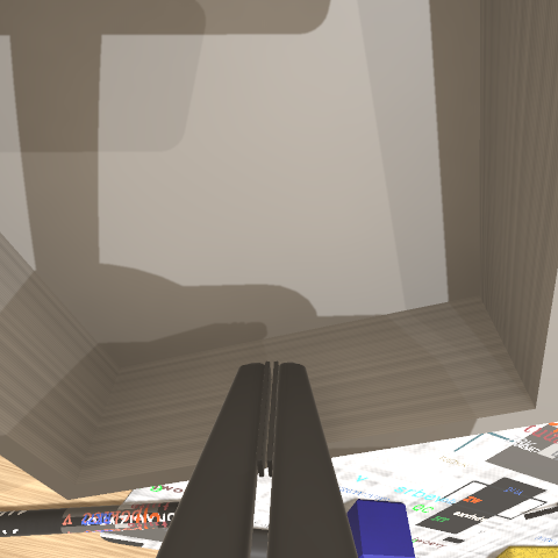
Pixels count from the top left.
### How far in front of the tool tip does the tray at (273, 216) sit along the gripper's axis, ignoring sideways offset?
2.0 cm.

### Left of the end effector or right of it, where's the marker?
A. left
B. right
A.

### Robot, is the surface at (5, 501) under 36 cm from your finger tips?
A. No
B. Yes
B.

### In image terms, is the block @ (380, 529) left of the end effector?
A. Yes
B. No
B.

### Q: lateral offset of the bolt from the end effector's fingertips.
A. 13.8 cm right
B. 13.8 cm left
A.

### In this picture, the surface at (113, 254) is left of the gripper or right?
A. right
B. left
B.

